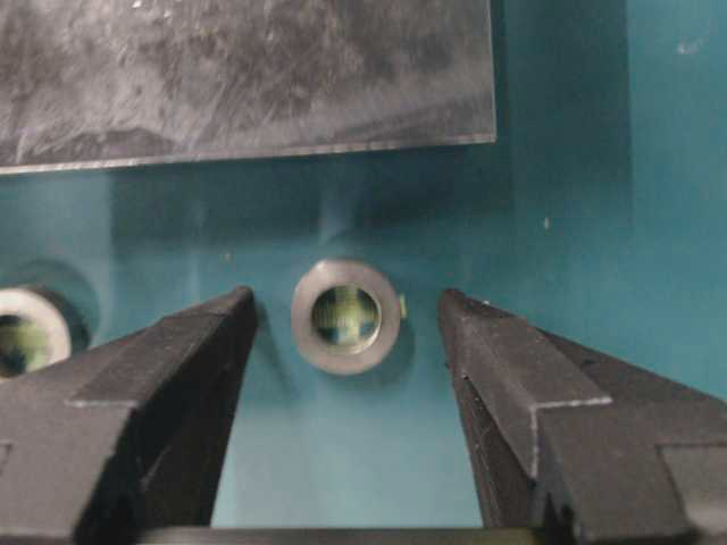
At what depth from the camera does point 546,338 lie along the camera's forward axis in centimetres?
11.6

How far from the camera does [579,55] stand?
0.17m

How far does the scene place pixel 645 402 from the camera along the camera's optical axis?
9.0 centimetres

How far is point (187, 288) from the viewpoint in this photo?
0.544 ft

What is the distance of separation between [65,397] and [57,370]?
0.035 feet

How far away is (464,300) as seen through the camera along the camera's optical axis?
0.14 metres

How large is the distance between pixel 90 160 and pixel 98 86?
0.045 feet

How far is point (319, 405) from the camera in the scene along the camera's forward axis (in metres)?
0.17

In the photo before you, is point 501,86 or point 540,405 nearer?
point 540,405

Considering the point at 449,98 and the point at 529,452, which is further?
the point at 449,98

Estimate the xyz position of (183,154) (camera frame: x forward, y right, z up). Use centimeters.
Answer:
(13.8, -3.3, 2.4)

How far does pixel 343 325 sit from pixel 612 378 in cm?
7.9

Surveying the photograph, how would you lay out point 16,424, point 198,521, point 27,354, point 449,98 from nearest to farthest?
point 16,424, point 198,521, point 449,98, point 27,354

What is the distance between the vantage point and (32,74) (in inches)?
5.31

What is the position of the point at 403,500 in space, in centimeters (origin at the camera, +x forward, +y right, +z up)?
(17.5, 1.1, -5.2)

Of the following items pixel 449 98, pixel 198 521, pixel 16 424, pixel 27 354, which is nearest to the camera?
pixel 16 424

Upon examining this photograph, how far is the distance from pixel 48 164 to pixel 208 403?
5.4 centimetres

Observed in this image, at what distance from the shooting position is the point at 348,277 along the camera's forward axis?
0.16m

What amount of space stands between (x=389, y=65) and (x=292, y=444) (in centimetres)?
8.8

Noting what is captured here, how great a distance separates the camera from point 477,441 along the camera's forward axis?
0.419 ft

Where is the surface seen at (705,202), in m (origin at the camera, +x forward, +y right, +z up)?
(0.172, 0.081, 0.019)

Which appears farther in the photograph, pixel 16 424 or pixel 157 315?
pixel 157 315

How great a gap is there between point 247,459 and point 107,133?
0.261 feet
